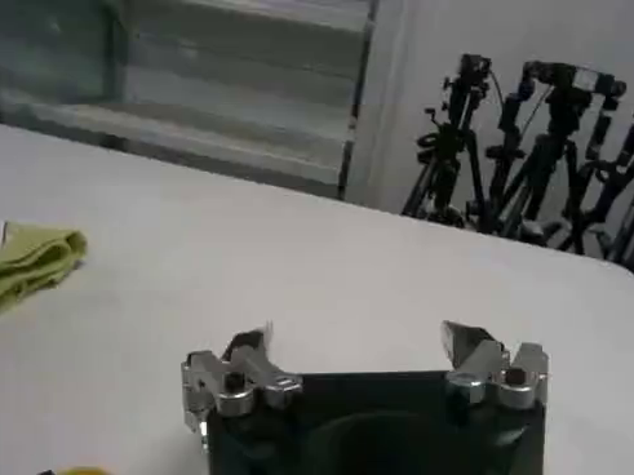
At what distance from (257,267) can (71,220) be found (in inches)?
8.08

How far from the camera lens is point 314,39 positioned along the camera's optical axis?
1342mm

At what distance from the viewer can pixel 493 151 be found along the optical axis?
106.5 cm

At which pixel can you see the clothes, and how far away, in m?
[4,271], 0.326 m

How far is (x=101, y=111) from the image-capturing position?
132.3 cm

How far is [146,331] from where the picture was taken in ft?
1.02

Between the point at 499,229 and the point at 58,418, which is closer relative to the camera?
the point at 58,418

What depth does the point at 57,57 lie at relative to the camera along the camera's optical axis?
51.57 inches

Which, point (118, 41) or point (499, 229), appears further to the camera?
point (118, 41)

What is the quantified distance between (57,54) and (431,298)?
137.8 cm

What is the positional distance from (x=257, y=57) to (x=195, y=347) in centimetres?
128.8

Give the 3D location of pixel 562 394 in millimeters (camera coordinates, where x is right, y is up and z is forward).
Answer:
(184, -117, 302)

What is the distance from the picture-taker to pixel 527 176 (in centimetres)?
111.6

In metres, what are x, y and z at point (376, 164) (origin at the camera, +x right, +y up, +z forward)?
(0.218, 0.263, 1.544)

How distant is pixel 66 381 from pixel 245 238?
250 millimetres

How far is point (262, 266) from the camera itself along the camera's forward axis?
0.43 metres

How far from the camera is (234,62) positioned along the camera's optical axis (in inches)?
56.27

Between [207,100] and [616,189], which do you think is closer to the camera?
[616,189]
